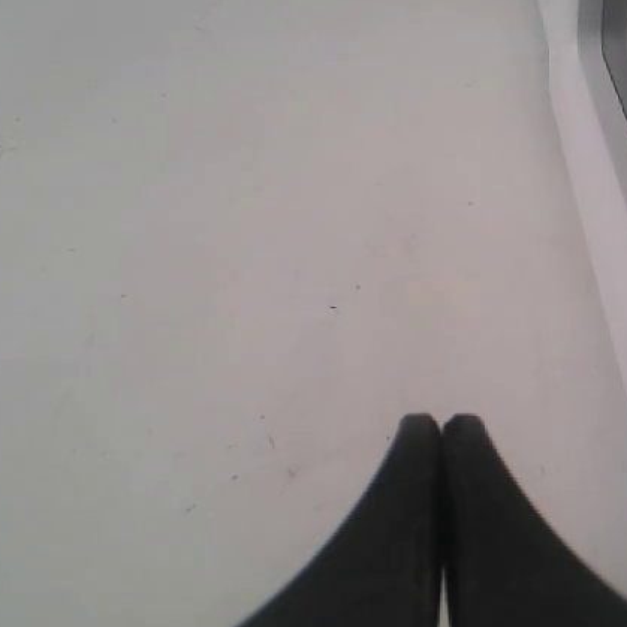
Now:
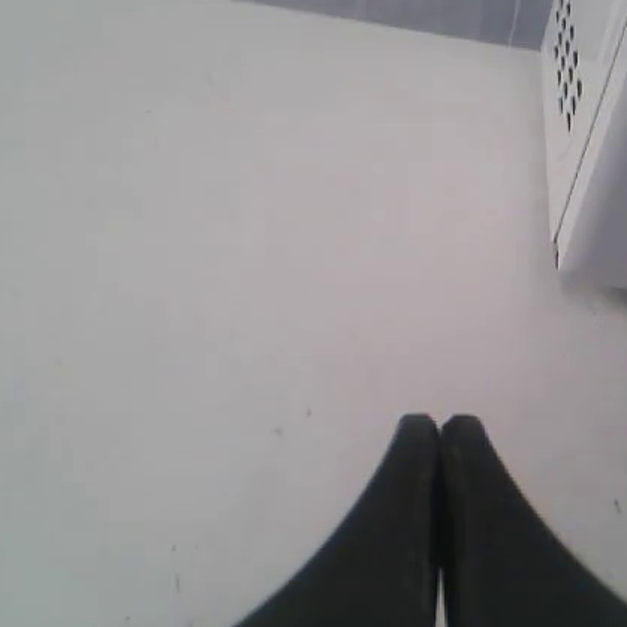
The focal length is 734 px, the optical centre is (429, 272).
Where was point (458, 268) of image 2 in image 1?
[469, 128]
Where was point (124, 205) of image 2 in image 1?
[142, 152]
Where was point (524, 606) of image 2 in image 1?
on the gripper
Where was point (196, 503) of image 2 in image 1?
[268, 378]
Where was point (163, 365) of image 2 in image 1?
[211, 276]
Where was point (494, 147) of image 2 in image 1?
[483, 9]
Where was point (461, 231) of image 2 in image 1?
[465, 94]
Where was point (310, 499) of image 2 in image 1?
[370, 353]
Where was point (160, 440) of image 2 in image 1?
[224, 336]
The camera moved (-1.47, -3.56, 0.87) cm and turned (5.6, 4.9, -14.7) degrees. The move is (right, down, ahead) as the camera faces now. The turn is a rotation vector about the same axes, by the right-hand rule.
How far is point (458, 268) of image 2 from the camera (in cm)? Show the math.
Same point in image 1: (469, 128)
Lens distortion: small
With the camera's turn undone = (469, 128) rotated by (-5.6, -4.9, 14.7) degrees = (432, 208)
Parallax in y = 208 - 268 = -60 px
Pixels from centre = 208 - 272 = -64 px
Depth = (focal length * move down - pixels from centre * move ahead) / parallax = (734 * (-3.56) - (-64) * 0.87) / (-60) = (-2613.04 - (-55.68)) / (-60) = -2557.36 / (-60) = 42.6 cm
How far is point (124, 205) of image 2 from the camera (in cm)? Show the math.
Same point in image 1: (142, 152)
Lens distortion: small
With the camera's turn undone = (142, 152) rotated by (-5.6, -4.9, 14.7) degrees = (105, 143)
Parallax in y = 143 - 205 = -62 px
Pixels from centre = 143 - 272 = -129 px
Depth = (focal length * move down - pixels from centre * move ahead) / parallax = (734 * (-3.56) - (-129) * 0.87) / (-62) = (-2613.04 - (-112.23)) / (-62) = -2500.81 / (-62) = 40.3 cm
